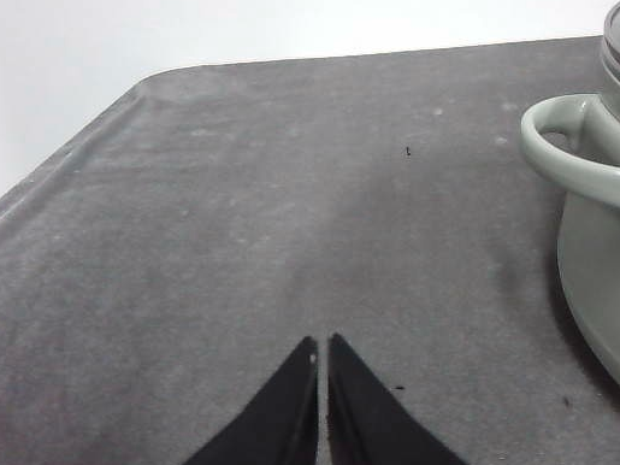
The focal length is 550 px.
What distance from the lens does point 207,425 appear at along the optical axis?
26.4cm

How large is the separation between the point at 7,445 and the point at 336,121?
1.286 feet

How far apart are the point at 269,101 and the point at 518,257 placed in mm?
374

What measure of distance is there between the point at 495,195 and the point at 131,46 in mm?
571

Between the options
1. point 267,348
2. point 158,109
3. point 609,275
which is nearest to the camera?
point 609,275

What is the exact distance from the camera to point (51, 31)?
0.757 metres

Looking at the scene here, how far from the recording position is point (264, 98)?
25.01 inches

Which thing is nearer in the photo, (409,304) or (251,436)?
(251,436)

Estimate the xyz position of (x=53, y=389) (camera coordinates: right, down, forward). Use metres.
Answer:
(-0.135, 0.083, 0.297)

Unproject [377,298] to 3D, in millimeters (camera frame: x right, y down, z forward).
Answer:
(40, 39, 321)

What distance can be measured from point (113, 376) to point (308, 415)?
9.10 inches

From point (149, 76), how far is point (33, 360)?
1.800ft

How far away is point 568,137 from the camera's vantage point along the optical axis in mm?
223

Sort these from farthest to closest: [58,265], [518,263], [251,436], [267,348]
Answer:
1. [58,265]
2. [518,263]
3. [267,348]
4. [251,436]

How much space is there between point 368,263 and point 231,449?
27.4cm

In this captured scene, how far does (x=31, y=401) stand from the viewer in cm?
29.2

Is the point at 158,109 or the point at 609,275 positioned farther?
the point at 158,109

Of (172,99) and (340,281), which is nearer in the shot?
(340,281)

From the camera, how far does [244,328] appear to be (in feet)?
1.036

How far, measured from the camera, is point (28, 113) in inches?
31.71

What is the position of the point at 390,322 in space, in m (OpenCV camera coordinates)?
(0.045, 0.050, 0.304)

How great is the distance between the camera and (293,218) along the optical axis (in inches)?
15.99

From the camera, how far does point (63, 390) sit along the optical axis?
29.5 centimetres
